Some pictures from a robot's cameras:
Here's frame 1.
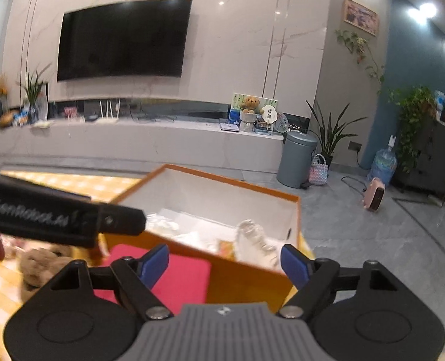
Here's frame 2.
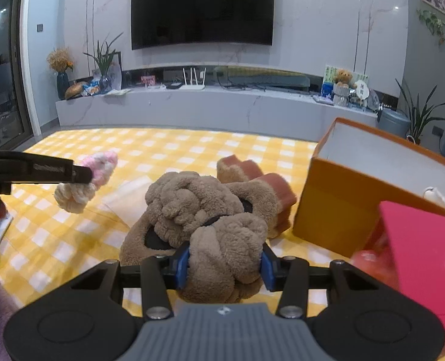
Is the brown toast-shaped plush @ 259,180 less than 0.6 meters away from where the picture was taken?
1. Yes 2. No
1.
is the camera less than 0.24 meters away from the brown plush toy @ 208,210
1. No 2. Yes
2.
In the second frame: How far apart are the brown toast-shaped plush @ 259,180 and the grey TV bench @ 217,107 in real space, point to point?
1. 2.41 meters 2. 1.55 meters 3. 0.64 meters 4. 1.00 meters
2.
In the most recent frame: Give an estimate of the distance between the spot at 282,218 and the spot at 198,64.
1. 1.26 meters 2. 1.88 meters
2.
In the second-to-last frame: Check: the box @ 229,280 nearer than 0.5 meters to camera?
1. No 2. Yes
2.
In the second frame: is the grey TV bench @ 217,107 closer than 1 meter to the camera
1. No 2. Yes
1.
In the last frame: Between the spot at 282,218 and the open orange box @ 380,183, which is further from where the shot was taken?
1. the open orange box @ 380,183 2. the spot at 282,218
2.
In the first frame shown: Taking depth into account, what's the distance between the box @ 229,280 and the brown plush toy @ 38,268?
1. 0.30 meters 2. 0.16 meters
1.
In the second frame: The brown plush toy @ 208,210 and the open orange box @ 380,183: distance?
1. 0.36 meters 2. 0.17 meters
2.
